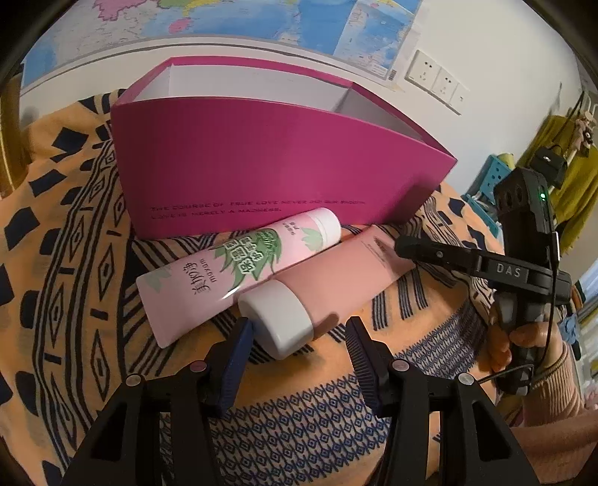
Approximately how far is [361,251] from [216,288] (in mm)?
108

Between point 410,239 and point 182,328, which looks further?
point 410,239

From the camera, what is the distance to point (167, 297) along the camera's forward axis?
0.117 m

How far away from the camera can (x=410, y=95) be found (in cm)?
38.0

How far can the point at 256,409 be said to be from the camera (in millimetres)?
106

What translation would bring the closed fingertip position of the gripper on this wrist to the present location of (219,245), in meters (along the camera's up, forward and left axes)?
(0.046, 0.010, 0.051)

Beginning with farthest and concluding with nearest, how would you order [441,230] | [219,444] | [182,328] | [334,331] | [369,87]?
[369,87]
[441,230]
[334,331]
[182,328]
[219,444]

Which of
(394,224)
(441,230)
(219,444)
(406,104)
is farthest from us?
(406,104)

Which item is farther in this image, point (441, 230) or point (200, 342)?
point (441, 230)

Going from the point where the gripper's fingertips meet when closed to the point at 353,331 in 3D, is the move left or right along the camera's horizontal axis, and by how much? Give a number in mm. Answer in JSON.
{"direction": "right", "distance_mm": 26}

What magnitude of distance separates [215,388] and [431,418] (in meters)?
0.155

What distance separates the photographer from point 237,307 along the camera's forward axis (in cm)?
13.9

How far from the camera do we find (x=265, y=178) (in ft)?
0.466

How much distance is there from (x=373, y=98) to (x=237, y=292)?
1.081 ft

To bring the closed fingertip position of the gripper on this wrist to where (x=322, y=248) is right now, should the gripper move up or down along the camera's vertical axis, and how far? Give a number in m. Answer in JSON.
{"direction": "up", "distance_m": 0.046}

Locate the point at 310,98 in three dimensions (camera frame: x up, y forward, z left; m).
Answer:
(0.268, 0.303, -0.018)

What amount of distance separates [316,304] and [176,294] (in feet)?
0.265

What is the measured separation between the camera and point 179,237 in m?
0.157

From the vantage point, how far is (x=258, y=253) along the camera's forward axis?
5.50 inches

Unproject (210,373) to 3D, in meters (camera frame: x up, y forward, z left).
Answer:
(-0.041, 0.074, 0.033)

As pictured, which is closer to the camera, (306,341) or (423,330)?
(306,341)

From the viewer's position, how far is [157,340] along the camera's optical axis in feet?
0.347

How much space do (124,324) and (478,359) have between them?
0.297m

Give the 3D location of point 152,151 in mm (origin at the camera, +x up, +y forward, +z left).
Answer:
(61, 95, 80)

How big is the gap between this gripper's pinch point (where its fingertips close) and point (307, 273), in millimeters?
30

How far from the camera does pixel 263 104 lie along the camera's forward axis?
0.097 m

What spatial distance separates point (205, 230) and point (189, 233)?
1.3cm
